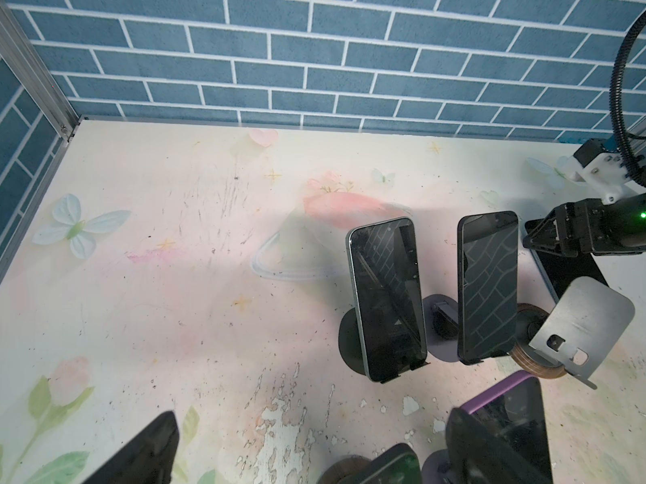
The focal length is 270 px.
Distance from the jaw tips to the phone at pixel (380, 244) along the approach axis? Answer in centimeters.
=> 17.4
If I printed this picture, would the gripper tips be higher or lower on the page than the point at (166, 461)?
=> higher
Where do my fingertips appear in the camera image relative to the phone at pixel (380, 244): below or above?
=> below
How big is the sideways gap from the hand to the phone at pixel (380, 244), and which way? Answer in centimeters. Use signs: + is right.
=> +7.0
